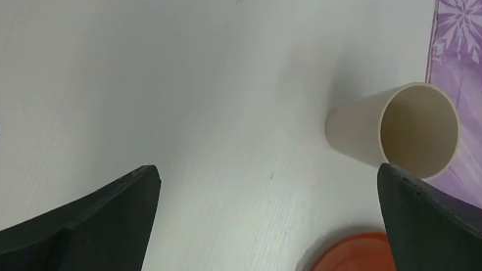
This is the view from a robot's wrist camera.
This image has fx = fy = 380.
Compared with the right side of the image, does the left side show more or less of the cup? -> Less.
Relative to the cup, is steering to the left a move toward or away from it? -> Away from.
